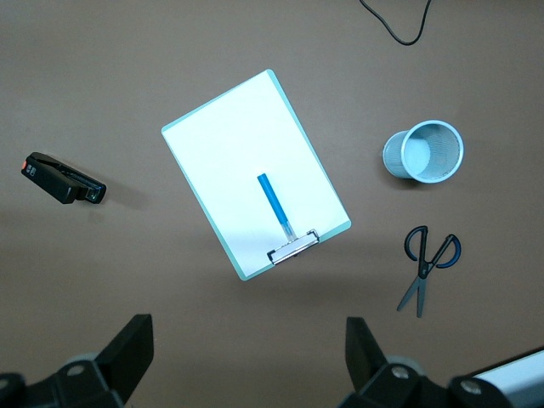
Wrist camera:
Compute the depth of the spot at (433, 364) in camera coordinates.
59 centimetres
nearer the camera? the spot at (303, 108) or the spot at (133, 326)
The spot at (133, 326)
What's the distance to the spot at (350, 77) from the camera position?
56 centimetres
Find the distance between the spot at (303, 108) and the spot at (189, 240).
31 centimetres
Tell me how far into the scene the spot at (189, 240) sits, measured from the camera.
59 centimetres
